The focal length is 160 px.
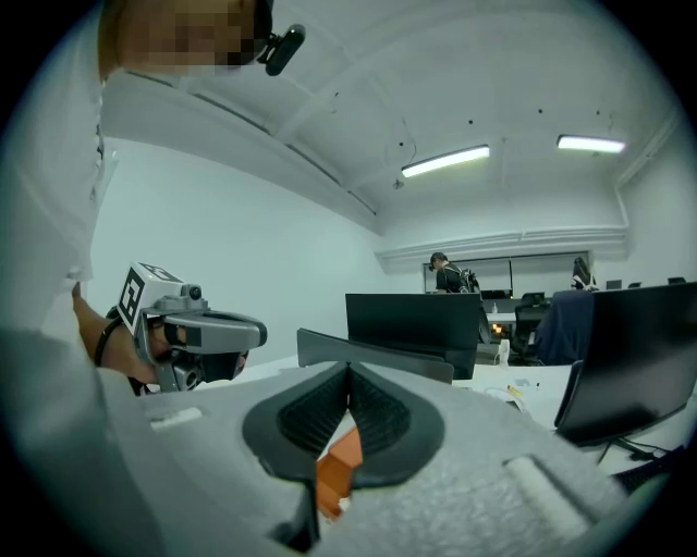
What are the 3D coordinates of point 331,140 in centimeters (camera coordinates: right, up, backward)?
(-30.7, 221.5, -215.3)

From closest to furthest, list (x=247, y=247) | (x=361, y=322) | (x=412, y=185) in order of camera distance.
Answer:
(x=361, y=322) → (x=247, y=247) → (x=412, y=185)

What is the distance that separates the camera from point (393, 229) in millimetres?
3713

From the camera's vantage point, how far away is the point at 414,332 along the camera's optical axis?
68.0cm

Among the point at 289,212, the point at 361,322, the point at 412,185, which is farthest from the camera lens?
the point at 412,185

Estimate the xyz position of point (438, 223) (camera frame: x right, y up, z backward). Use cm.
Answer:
(182.5, 116.3, -309.0)

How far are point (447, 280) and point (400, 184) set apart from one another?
5.836 ft

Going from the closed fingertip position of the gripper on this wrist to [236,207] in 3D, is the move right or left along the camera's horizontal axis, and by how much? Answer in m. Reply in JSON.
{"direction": "left", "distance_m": 1.184}

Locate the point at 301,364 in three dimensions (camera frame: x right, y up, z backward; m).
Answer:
(-0.300, -0.520, -0.902)

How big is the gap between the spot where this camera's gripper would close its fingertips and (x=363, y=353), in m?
0.598

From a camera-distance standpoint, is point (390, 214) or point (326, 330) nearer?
point (326, 330)

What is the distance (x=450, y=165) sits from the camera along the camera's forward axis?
2.363 m

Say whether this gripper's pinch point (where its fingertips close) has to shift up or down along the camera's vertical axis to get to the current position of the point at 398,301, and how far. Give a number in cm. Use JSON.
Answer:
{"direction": "down", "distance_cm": 5.0}

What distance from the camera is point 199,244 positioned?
3.743ft

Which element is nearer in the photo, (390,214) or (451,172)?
(451,172)

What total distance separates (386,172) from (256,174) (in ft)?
6.726

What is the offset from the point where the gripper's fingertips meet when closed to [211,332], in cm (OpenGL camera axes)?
(-12.3, 0.3, -1.6)

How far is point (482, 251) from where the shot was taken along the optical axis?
2773 mm

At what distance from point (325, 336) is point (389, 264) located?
131.76 inches

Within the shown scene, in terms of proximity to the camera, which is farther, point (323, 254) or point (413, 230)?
point (413, 230)

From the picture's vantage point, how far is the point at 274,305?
1698mm

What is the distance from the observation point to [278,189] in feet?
6.078

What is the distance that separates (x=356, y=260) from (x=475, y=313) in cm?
255.8

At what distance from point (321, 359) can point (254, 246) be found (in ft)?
4.576

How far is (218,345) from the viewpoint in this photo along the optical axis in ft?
0.411

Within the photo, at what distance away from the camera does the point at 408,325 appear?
69.4 centimetres

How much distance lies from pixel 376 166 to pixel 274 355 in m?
3.368
